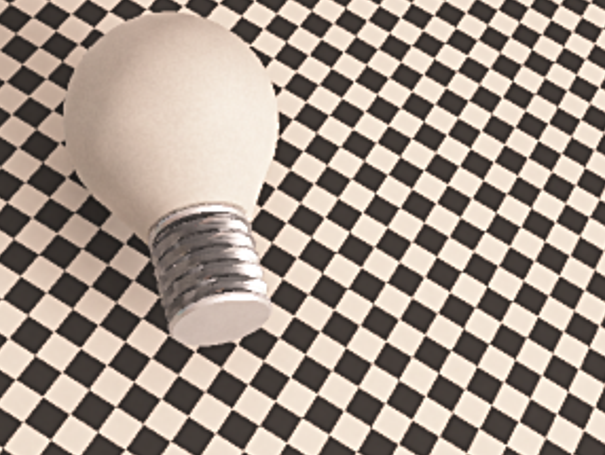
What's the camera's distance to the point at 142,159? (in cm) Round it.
27
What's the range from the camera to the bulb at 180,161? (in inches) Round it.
11
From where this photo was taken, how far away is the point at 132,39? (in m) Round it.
0.28
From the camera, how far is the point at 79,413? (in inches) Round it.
11
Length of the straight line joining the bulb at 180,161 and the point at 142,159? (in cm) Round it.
1
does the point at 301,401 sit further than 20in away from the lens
Nope
